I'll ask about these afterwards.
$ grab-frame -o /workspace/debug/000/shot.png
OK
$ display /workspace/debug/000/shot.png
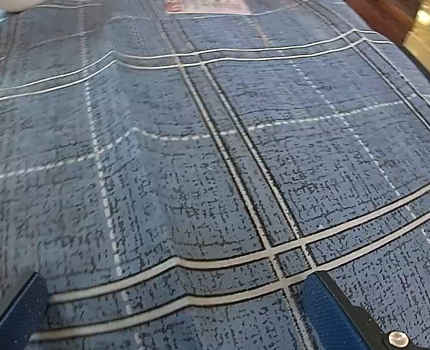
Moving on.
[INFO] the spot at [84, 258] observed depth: 11 centimetres
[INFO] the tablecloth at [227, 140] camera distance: 16 centimetres
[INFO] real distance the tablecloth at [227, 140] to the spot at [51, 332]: 12 centimetres
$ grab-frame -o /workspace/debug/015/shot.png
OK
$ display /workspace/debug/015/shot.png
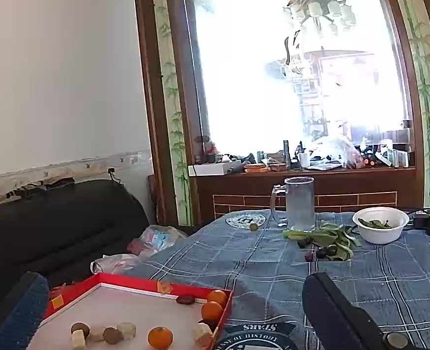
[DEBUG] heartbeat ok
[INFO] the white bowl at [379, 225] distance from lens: 65 centimetres
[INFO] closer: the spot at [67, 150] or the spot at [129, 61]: the spot at [67, 150]
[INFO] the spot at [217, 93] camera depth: 183 centimetres
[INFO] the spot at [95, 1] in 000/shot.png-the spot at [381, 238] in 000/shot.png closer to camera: the spot at [381, 238] in 000/shot.png
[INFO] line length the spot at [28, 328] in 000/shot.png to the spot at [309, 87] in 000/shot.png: 21 centimetres
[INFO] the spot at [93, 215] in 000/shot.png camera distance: 12 centimetres
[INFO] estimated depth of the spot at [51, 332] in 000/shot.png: 9 centimetres
